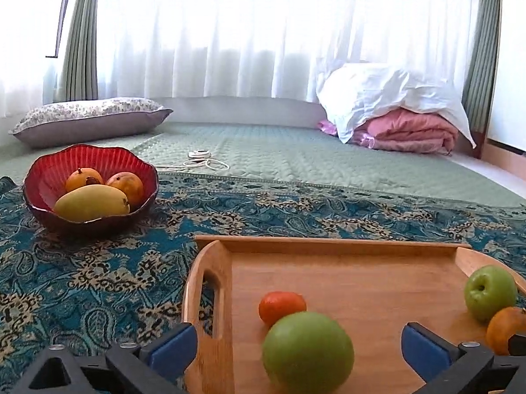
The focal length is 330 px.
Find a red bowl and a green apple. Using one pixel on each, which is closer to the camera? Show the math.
Red bowl: at (90, 156), depth ≈ 47.2 cm
Green apple: at (308, 354), depth ≈ 18.6 cm
Compare the depths: 18.6 < 47.2
Closer: green apple
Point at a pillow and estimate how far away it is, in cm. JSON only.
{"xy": [91, 119], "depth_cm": 100.3}
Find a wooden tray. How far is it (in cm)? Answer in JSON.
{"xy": [348, 272], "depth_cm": 37.0}
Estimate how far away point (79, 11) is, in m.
1.007
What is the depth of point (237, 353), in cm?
24.1
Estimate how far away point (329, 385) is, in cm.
19.3
